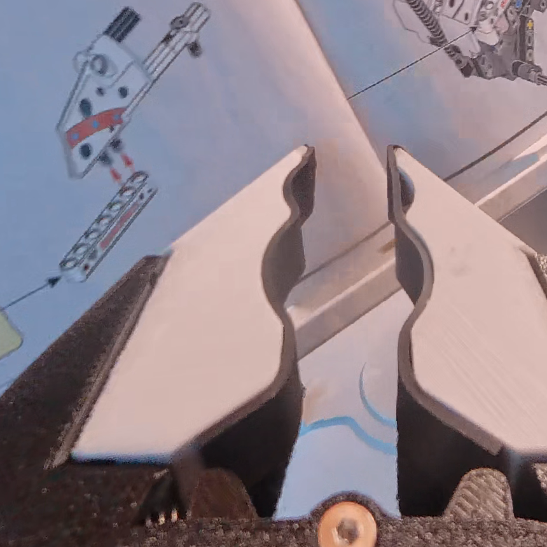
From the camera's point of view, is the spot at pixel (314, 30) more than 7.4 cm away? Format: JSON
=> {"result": true}
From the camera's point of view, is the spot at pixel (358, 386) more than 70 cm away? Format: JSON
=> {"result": false}
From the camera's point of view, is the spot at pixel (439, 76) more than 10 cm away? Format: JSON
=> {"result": true}
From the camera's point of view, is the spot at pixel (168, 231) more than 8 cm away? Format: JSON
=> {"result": true}
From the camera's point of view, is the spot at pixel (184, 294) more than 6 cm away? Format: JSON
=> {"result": true}
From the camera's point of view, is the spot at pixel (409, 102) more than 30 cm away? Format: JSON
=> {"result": false}
